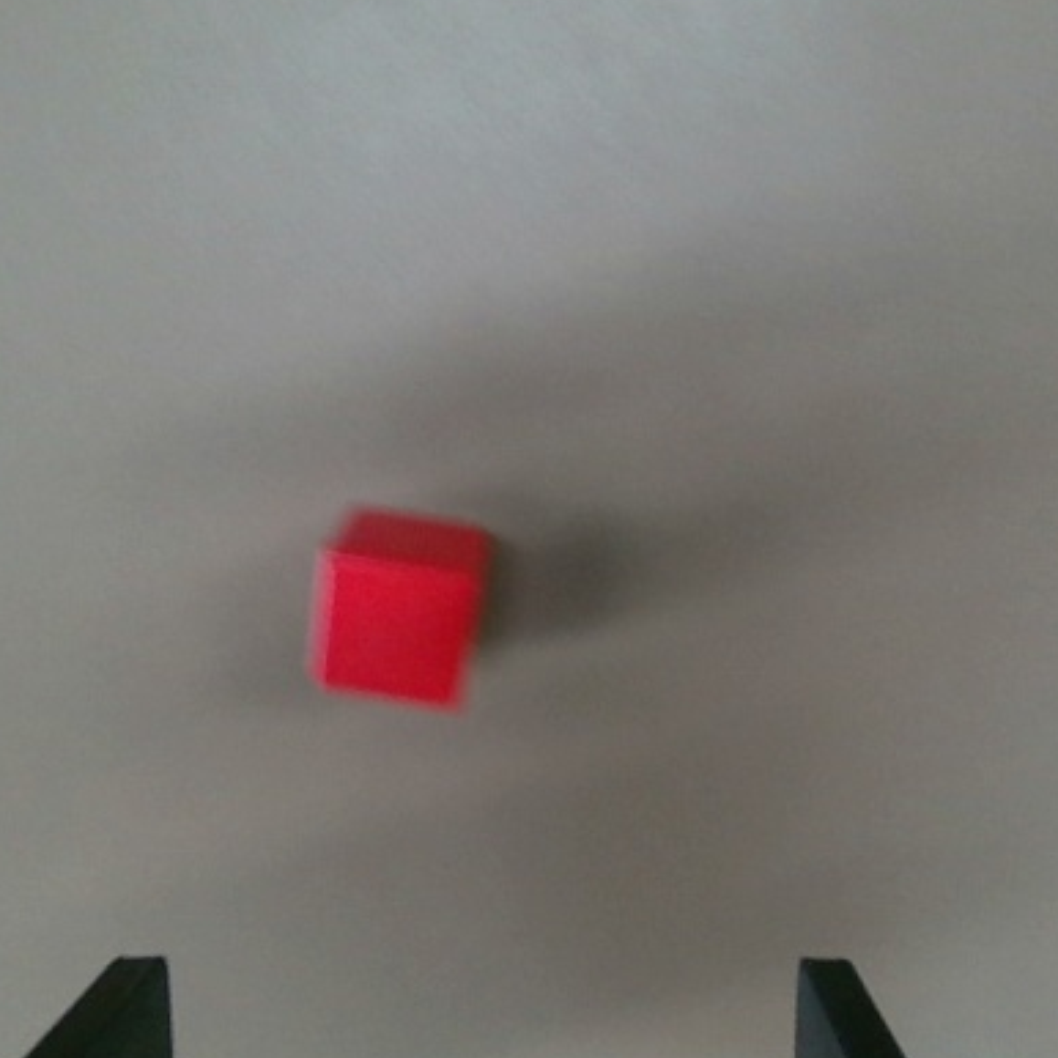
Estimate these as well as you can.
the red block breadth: 5 centimeters
